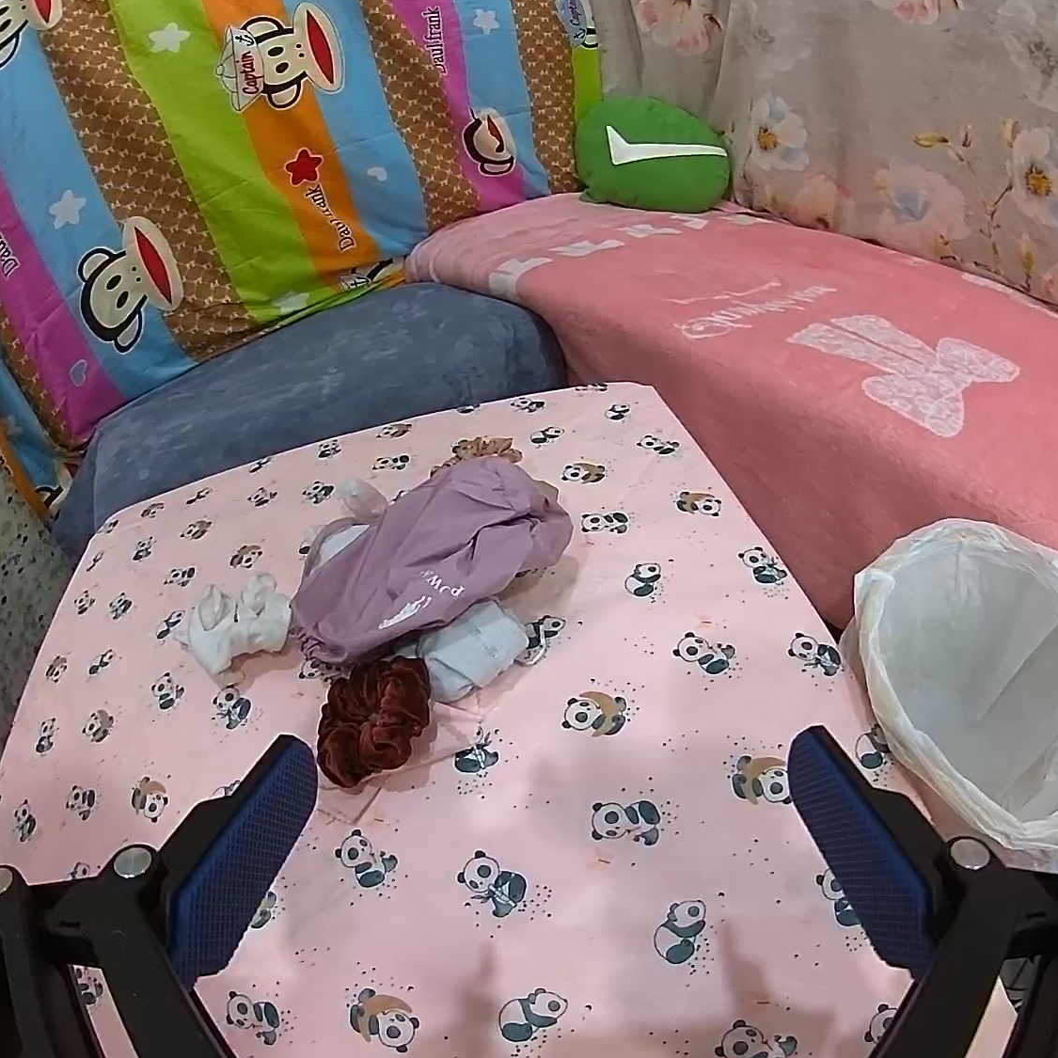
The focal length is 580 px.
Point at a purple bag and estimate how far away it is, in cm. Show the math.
Position in the image: (454, 541)
Edges: (295, 630), (546, 489)
Size in pixels = sqrt((546 - 295)**2 + (630 - 489)**2) = 288 px
Real size ~ 17.6 cm
Distance = focal length * real size / size in pixels = 580 * 17.6 / 288 = 35.4 cm
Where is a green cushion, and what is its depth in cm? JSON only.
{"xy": [626, 175], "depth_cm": 103.4}
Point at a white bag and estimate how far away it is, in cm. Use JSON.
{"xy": [1008, 681], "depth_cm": 38.2}
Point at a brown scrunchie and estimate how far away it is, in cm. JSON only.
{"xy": [376, 710], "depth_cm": 30.1}
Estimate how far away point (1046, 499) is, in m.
0.342
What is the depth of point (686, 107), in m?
0.984
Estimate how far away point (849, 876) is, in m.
0.081
